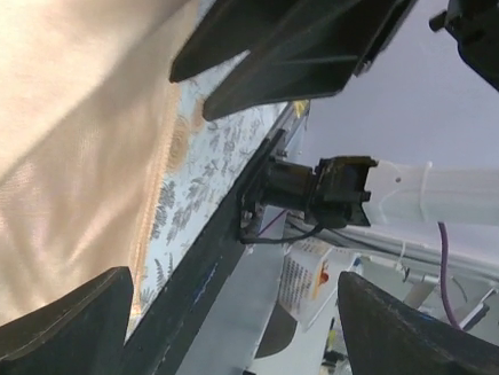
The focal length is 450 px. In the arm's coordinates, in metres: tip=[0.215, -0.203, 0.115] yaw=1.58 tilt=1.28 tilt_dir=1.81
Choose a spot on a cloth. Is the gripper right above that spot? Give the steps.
Cloth: at (29, 114)
Spot straight below the gripper: (1, 225)
Offset right in the picture ≈ 0.027 m
Offset up in the picture ≈ 0.035 m
Picture right, in the arm's axes = (cos(yaw), sin(yaw)) = (cos(1.58), sin(1.58)) = (-0.009, 1.000)
Picture up, in the arm's axes = (-sin(yaw), cos(yaw)) = (-1.000, -0.009)
Move = offset right · picture right + offset up · picture up = 0.027 · (-0.009, 1.000) + 0.035 · (-1.000, -0.009) = (-0.035, 0.027) m
Goal = tip + move = (0.215, -0.203) + (-0.035, 0.027) = (0.180, -0.176) m
Distance to move = √((-0.035)² + 0.027²) = 0.044 m
Lined up (within 0.02 m)? 0.044 ≥ 0.02, so no
